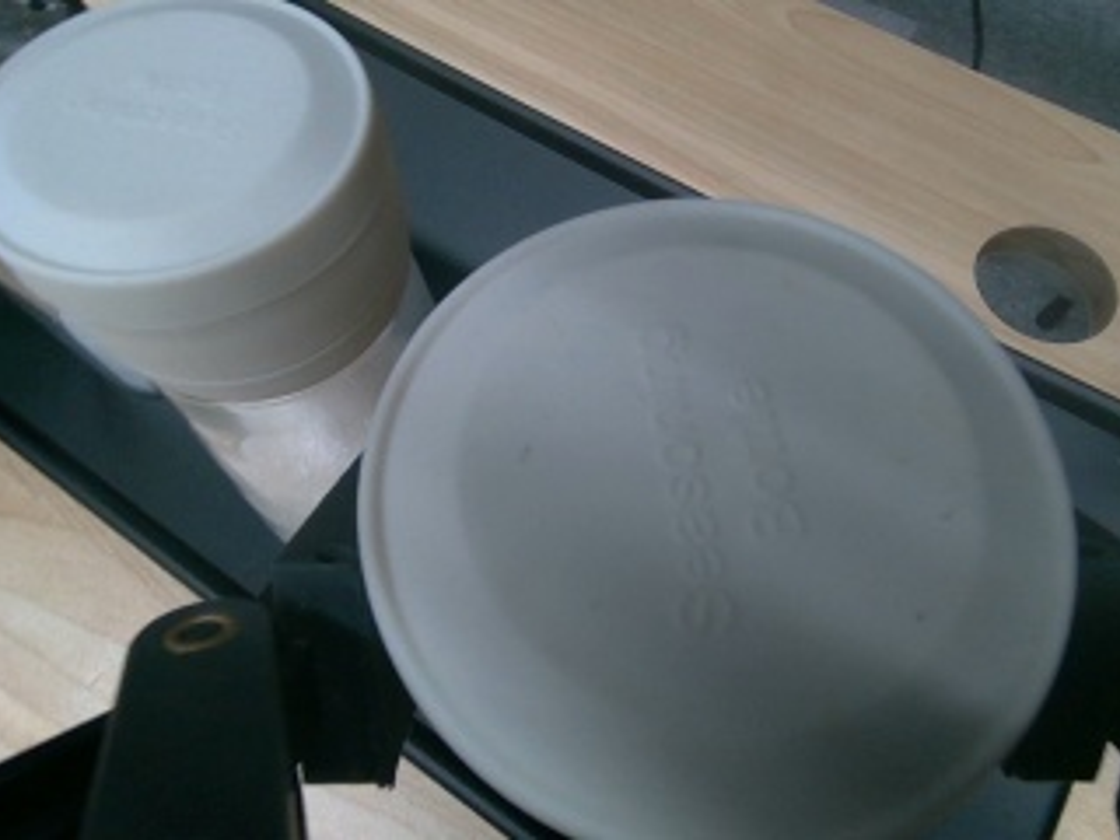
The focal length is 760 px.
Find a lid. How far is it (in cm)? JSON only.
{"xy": [715, 519], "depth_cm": 7.1}
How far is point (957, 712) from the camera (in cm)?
6.3
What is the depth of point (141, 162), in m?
0.108
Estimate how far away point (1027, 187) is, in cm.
30.6
